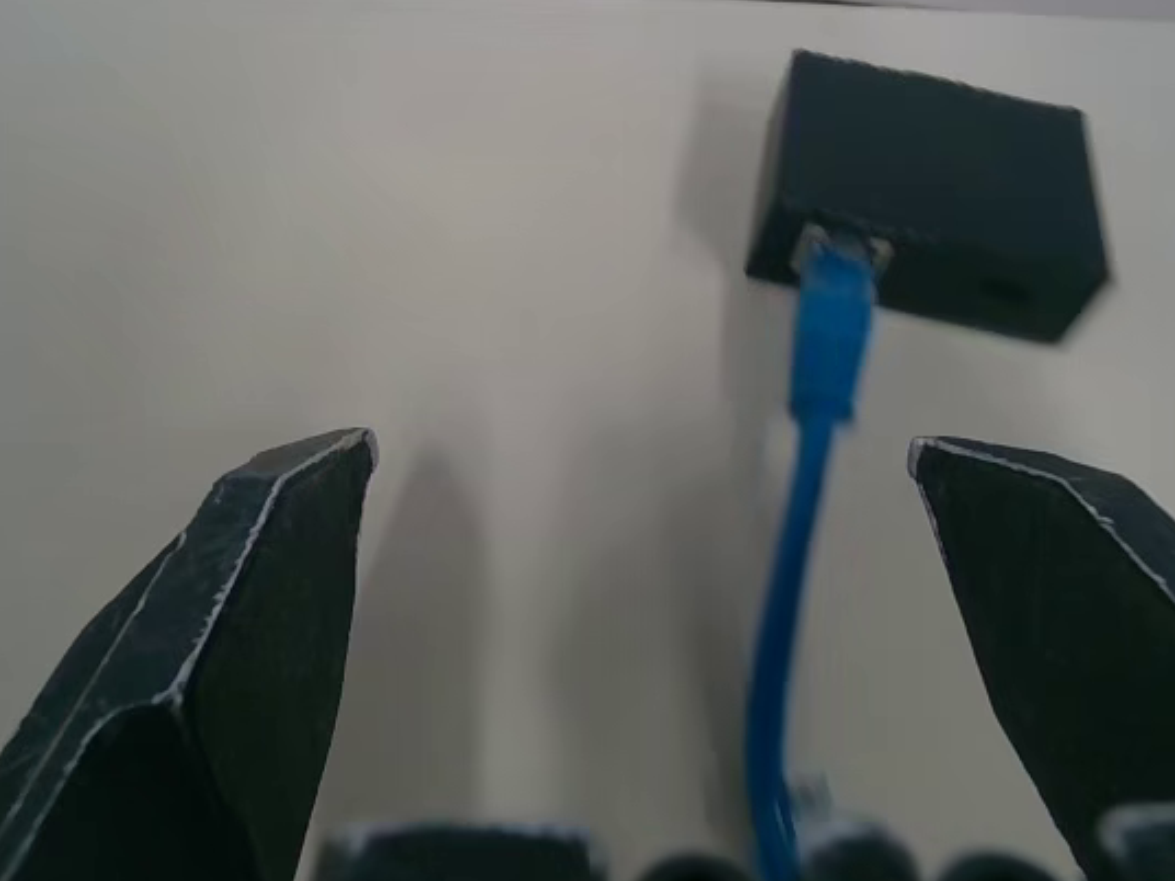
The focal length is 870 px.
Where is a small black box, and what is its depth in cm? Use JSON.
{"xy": [972, 266], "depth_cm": 13.8}
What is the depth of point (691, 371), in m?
0.14
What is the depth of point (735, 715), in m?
0.11
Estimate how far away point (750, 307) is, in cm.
15.0
